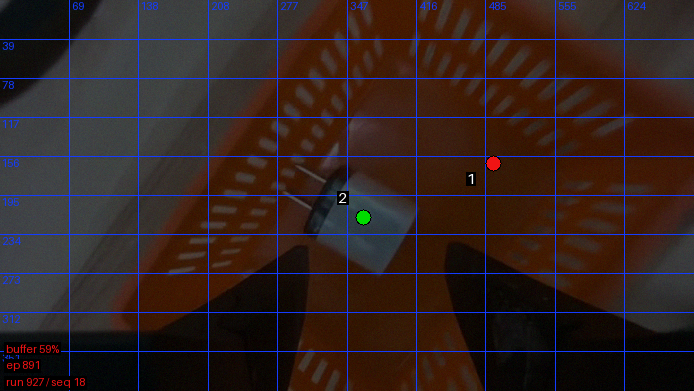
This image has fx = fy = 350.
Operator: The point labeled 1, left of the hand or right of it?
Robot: Hmm, right.
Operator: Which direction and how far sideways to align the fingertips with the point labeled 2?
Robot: It comes to 0.5 cm left.
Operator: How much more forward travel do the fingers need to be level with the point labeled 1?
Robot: Around 5.0 cm forward.
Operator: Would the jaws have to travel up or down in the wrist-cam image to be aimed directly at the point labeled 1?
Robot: Shift up.
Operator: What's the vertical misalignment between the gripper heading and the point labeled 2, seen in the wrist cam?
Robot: About 0.6 cm up.
